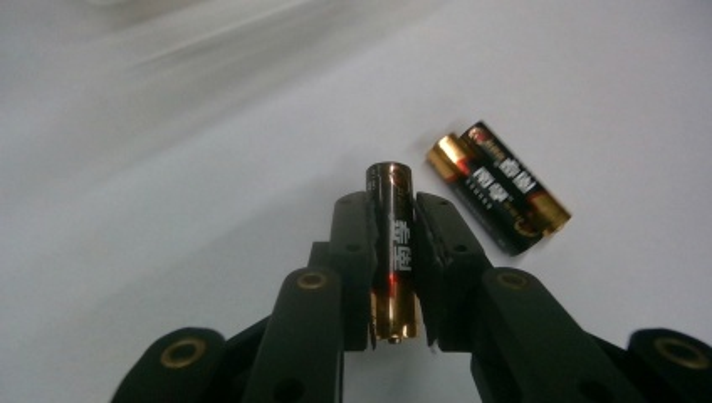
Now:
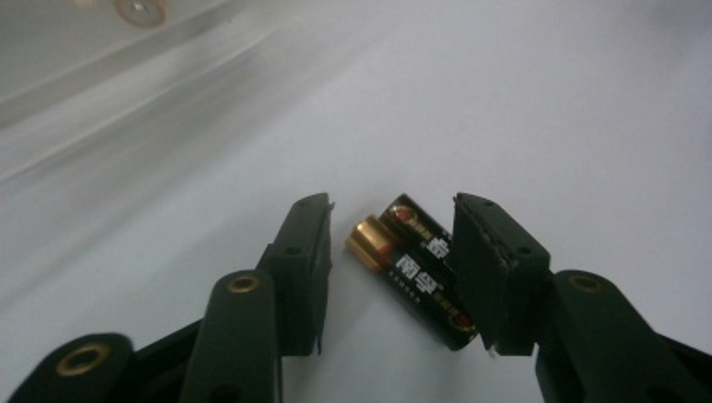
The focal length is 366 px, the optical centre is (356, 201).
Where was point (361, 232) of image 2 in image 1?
[442, 147]
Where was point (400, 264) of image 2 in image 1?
[476, 174]
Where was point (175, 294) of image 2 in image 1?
[281, 175]
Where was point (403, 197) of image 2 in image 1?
[481, 123]
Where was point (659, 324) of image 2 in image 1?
[698, 272]
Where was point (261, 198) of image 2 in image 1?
[354, 111]
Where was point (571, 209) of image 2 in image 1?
[626, 163]
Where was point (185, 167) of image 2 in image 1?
[292, 75]
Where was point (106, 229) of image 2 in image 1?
[227, 115]
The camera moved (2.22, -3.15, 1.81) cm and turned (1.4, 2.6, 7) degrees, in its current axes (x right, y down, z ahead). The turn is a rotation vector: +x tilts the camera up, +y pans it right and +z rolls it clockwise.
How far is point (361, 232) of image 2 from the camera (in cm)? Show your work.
Match in image 1: (442, 147)
Lens distortion: small
With the camera's turn undone = (442, 147) rotated by (-1.4, -2.6, -7) degrees = (418, 148)
Disparity in y = 148 - 232 = -84 px
Pixels from centre = 148 - 201 = -53 px
Depth = (focal length * move down - pixels from centre * move ahead) / disparity = (366 * (-3.15) - (-53) * 1.81) / (-84) = (-1152.9 - (-95.93)) / (-84) = -1056.97 / (-84) = 12.6 cm
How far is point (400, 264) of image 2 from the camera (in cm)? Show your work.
Match in image 1: (476, 174)
Lens distortion: small
With the camera's turn undone = (476, 174) rotated by (-1.4, -2.6, -7) degrees = (454, 170)
Disparity in y = 170 - 264 = -94 px
Pixels from centre = 170 - 201 = -31 px
Depth = (focal length * move down - pixels from centre * move ahead) / disparity = (366 * (-3.15) - (-31) * 1.81) / (-94) = (-1152.9 - (-56.11)) / (-94) = -1096.79 / (-94) = 11.7 cm
